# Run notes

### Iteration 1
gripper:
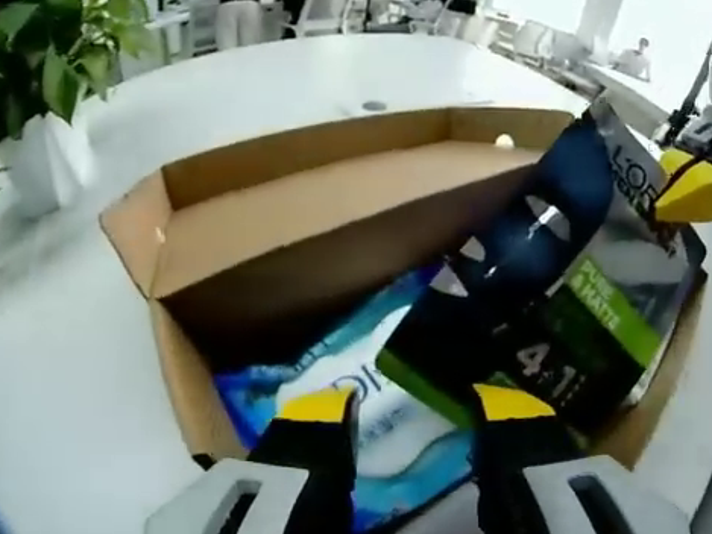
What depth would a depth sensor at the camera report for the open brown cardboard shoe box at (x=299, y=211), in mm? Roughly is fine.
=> ~165 mm
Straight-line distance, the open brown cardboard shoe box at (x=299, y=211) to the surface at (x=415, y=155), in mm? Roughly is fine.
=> ~141 mm
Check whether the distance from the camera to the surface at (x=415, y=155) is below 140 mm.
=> Nope

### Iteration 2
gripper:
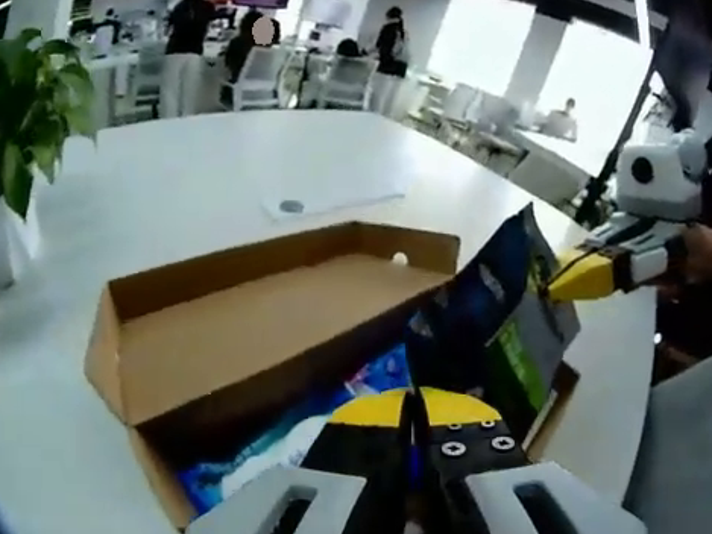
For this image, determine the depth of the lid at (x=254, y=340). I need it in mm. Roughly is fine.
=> ~217 mm
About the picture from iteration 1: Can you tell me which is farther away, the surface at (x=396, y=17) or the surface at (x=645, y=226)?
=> The surface at (x=396, y=17)
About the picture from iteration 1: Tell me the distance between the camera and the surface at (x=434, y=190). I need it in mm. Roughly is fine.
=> ~160 mm
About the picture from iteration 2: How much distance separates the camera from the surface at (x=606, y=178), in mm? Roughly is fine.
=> ~823 mm
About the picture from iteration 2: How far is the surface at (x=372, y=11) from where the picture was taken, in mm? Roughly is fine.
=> ~5217 mm
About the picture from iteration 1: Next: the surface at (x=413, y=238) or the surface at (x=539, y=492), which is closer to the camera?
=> The surface at (x=539, y=492)
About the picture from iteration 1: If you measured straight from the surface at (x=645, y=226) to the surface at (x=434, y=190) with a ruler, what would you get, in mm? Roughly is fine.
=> ~110 mm
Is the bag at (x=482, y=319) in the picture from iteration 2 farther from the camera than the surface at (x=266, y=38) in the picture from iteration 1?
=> Nope
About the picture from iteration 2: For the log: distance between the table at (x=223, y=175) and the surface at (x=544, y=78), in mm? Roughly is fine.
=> ~4951 mm
